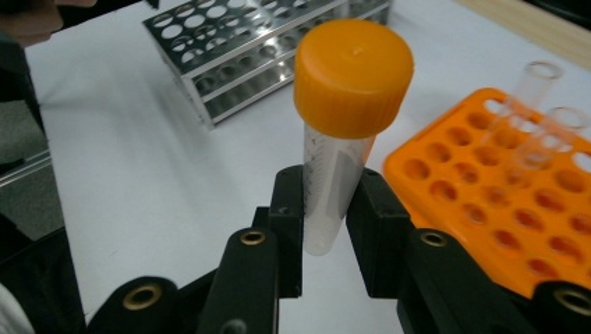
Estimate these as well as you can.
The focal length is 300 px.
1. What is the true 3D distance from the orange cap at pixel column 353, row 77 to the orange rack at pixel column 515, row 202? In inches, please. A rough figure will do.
Approx. 8 inches
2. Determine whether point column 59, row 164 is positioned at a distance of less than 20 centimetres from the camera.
No
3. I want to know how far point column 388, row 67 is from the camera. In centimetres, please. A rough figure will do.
Approx. 4 centimetres
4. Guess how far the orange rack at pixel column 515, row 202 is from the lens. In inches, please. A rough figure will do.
Approx. 7 inches
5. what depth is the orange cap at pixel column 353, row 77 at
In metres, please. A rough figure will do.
Approx. 0.04 metres
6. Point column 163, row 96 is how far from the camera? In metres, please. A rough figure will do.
Approx. 0.34 metres
